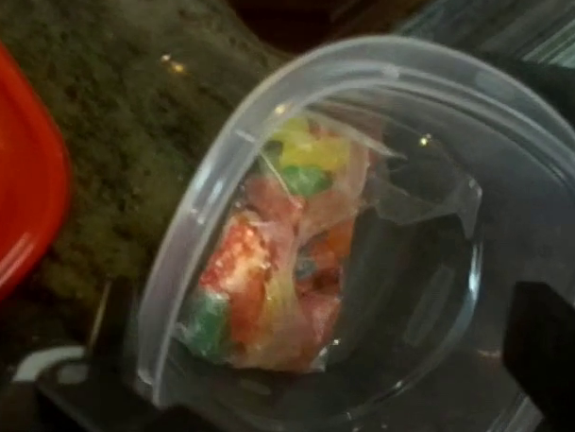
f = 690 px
(1) Find the real distance, not the image one, between pixel <430, 55> and pixel <183, 77>. I need it in m.
Solution: 0.101
(2) farther from camera: pixel <183, 77> or pixel <430, 55>?
Solution: pixel <183, 77>
(3) What's the as-the-crow-flies distance from pixel <14, 152> to pixel <255, 50> in m?
Solution: 0.104
